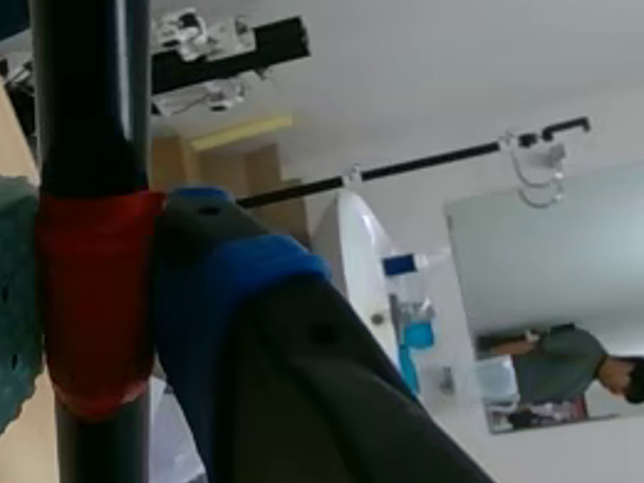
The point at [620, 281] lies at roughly 8.3 feet from the camera.
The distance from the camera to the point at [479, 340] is 8.3 feet.
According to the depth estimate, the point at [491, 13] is 7.1 feet from the camera.
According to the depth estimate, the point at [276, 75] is 7.4 feet from the camera.
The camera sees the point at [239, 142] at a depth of 8.3 feet.
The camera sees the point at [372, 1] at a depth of 6.7 feet.
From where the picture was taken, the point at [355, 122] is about 8.4 feet away.
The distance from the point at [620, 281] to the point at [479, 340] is 1.2 feet.
